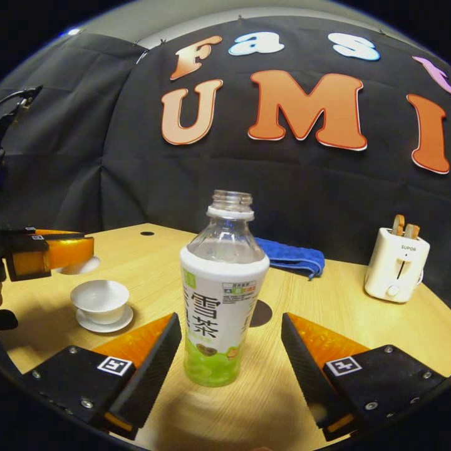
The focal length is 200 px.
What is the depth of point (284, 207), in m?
0.56
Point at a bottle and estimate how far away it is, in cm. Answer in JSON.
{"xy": [224, 259], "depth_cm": 11.3}
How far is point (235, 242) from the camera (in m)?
0.12
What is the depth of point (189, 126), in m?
0.61
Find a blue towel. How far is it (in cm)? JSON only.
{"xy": [291, 257], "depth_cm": 49.3}
